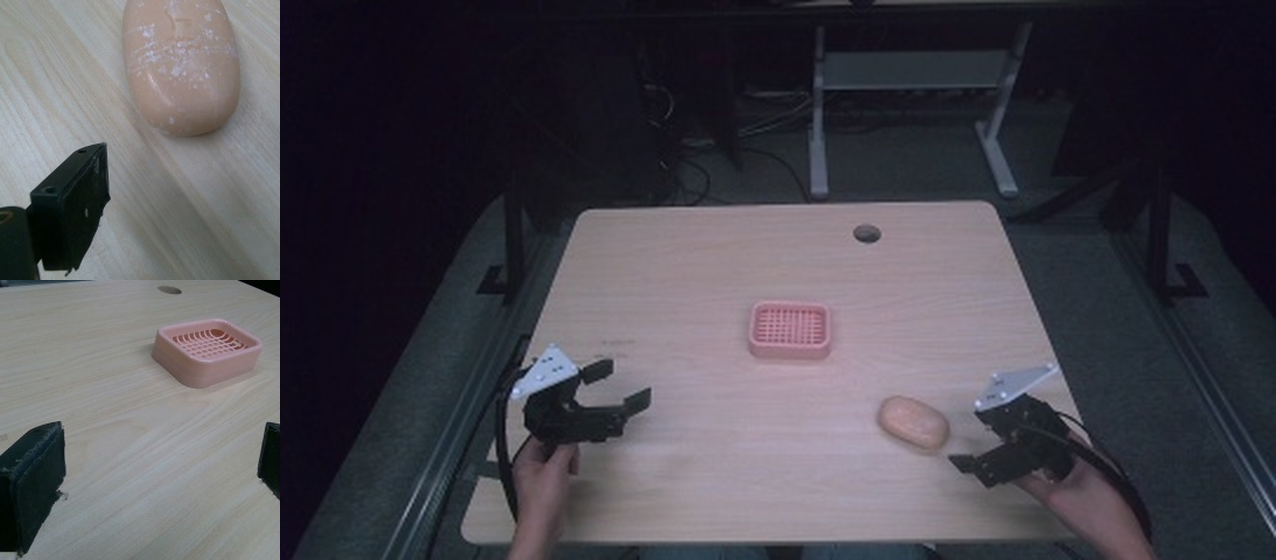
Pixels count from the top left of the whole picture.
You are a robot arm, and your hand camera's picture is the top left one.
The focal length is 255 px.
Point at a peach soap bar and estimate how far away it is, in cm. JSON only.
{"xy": [180, 64], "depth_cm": 11.9}
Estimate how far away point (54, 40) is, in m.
0.153
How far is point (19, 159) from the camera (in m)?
0.136
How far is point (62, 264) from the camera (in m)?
0.066
